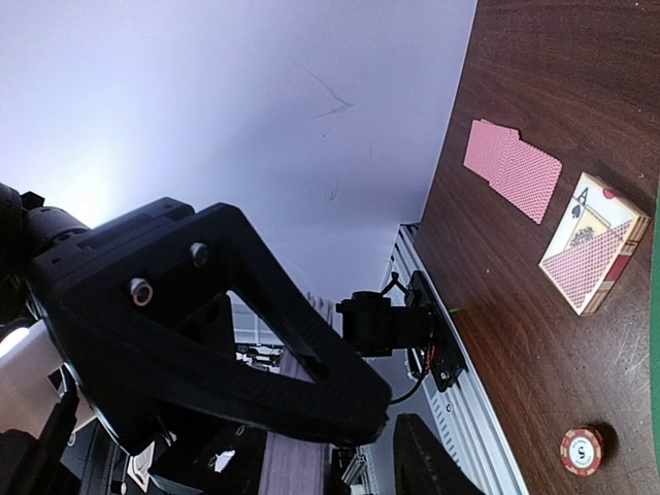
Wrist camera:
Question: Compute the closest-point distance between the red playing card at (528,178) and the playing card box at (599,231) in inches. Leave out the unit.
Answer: 1.9

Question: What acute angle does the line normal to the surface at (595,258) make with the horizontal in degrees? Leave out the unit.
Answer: 89

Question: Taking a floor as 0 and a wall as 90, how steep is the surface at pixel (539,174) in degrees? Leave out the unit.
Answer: 0

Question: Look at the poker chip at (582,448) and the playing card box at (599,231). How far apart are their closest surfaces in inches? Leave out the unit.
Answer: 3.4

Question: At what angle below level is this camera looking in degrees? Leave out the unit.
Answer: 10

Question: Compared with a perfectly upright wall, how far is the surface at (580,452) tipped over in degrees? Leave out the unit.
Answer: 88

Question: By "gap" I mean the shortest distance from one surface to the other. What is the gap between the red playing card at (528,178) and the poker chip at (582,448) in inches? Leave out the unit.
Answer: 7.4

